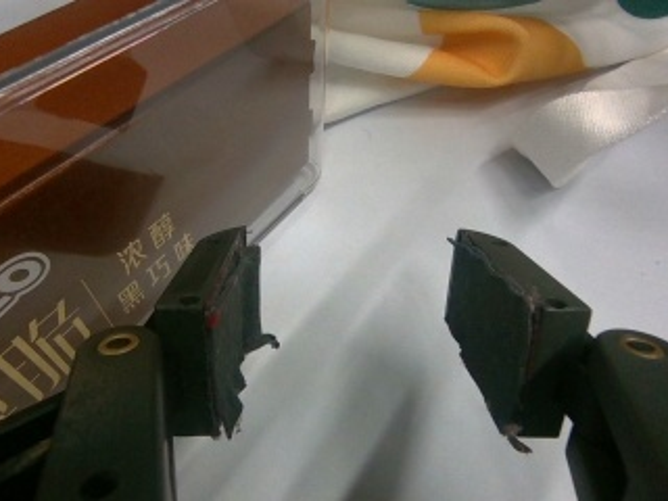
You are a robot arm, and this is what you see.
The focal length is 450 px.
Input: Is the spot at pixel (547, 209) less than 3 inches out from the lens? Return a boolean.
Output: false
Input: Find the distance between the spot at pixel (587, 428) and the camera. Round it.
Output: About 3 inches from the camera.
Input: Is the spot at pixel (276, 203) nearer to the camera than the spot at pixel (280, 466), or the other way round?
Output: the spot at pixel (280, 466)
